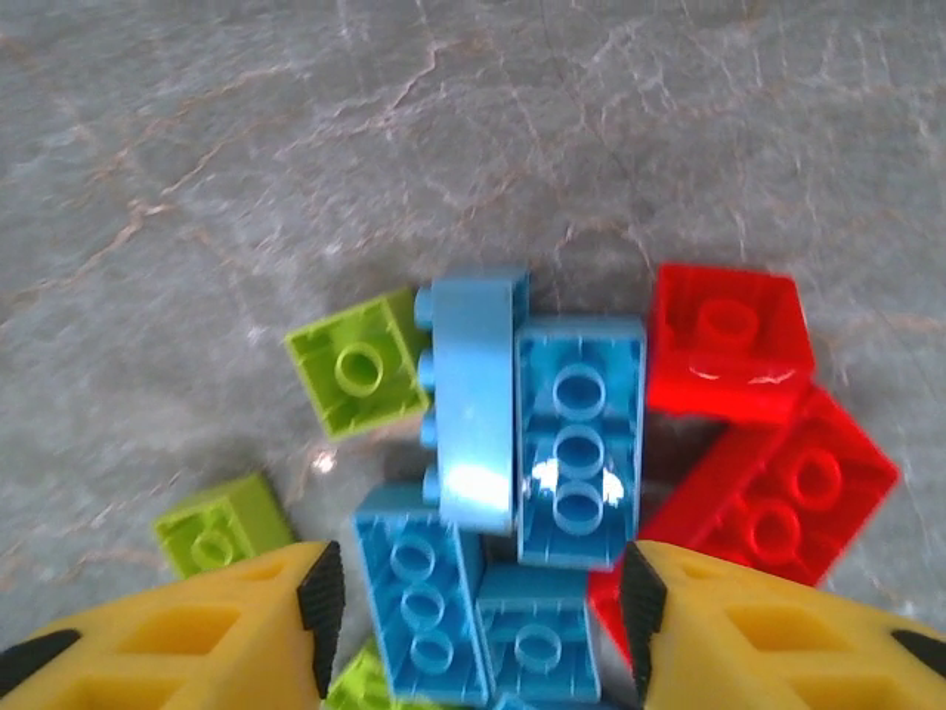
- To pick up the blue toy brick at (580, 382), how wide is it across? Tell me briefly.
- I'd say 1.2 inches.
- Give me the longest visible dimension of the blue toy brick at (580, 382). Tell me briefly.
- Best guess, 2.6 inches.
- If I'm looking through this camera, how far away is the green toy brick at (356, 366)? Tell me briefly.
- It's 6.2 inches away.
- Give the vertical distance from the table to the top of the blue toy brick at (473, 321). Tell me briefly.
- It reaches 1.3 inches.
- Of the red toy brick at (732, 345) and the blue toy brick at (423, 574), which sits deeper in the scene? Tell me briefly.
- The blue toy brick, it's more distant.
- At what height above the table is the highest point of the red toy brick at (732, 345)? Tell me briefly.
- It reaches 1.4 inches.
